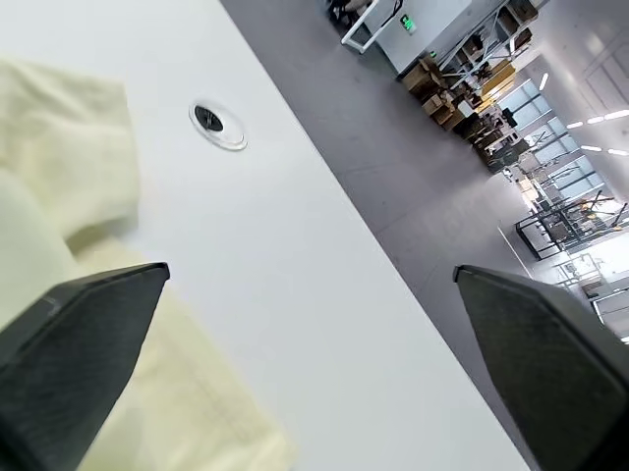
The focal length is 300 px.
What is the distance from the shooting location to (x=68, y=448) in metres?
0.058

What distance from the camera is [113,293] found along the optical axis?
0.072 meters

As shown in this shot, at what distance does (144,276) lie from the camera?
0.283ft

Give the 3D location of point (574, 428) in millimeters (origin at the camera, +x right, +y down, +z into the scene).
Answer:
(48, 32, 54)

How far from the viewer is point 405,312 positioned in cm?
36.0

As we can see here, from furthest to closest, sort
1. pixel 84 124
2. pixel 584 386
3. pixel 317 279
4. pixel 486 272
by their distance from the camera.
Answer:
pixel 317 279, pixel 84 124, pixel 486 272, pixel 584 386

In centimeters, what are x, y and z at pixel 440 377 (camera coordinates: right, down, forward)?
(14.7, 14.6, 34.8)

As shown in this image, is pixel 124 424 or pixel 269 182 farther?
pixel 269 182

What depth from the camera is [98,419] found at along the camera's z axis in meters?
0.068

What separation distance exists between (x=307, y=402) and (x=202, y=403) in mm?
79

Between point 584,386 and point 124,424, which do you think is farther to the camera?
point 124,424

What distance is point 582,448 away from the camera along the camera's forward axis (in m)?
0.052

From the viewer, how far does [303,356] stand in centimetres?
23.9

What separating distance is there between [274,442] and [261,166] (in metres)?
0.245

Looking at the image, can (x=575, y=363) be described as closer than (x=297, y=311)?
Yes

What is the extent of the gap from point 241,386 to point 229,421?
0.069ft

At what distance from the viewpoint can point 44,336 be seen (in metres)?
0.053

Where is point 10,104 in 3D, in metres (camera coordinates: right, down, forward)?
(-0.187, -0.091, 0.178)

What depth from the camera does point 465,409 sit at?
13.81 inches

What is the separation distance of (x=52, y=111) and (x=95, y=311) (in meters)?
0.207

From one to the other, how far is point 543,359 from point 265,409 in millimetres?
180

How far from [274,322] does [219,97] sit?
0.800 feet

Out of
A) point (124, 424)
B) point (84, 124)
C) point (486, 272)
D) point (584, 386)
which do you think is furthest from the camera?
point (84, 124)
